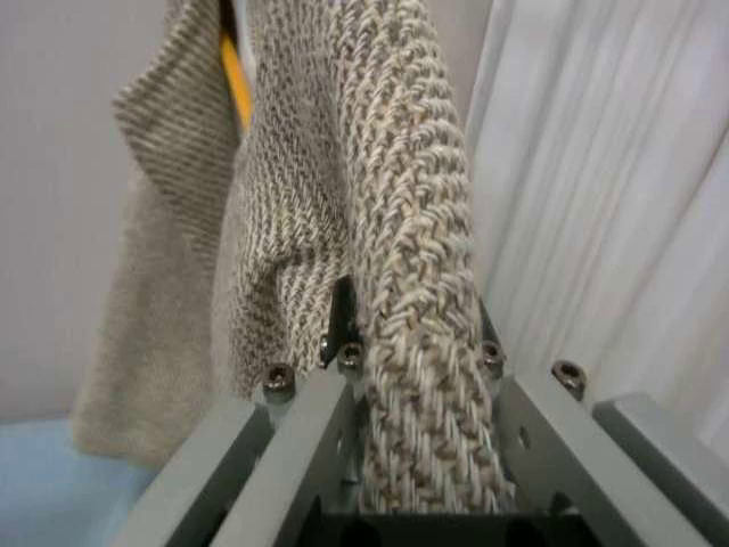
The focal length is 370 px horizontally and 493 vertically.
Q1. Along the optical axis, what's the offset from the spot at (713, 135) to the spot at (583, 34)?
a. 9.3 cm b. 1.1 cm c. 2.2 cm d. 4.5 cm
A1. a. 9.3 cm

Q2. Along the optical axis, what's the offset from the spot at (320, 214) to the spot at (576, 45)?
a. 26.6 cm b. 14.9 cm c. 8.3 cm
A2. a. 26.6 cm

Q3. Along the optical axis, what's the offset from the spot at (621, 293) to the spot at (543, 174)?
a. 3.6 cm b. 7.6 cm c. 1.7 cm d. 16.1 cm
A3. b. 7.6 cm

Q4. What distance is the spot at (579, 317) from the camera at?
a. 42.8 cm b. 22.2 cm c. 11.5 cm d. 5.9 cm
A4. a. 42.8 cm

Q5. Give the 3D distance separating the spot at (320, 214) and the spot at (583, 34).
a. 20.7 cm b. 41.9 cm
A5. b. 41.9 cm

